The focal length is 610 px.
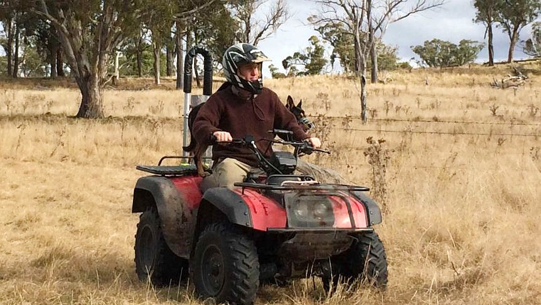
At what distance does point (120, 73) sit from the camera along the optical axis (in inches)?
2862

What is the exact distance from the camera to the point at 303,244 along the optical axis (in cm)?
388

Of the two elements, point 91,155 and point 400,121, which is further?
point 400,121

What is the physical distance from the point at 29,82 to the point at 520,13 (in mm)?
48966

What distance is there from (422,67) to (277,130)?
6472 cm

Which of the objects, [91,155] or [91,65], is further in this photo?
[91,65]

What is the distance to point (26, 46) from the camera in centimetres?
7256

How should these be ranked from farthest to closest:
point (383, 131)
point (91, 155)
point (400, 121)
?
1. point (400, 121)
2. point (383, 131)
3. point (91, 155)

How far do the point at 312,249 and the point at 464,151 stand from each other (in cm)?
969

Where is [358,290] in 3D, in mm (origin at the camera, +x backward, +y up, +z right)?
(-4238, -951, 610)

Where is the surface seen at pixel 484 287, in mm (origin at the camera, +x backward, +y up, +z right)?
(-4691, -1033, 1636)

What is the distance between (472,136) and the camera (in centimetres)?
1523

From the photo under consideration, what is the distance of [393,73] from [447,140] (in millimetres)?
38199

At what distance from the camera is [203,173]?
4758mm

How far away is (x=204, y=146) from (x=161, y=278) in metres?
1.27

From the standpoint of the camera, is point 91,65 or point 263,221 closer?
point 263,221

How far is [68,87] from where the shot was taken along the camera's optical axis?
44938 millimetres

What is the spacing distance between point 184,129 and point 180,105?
19.0 m

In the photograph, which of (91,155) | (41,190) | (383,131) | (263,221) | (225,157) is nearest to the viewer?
(263,221)

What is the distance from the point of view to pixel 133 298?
4352 mm

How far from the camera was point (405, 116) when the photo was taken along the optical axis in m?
21.4

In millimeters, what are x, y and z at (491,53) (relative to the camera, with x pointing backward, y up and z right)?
(-60531, 9736, 21796)

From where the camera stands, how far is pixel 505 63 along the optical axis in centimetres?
6016
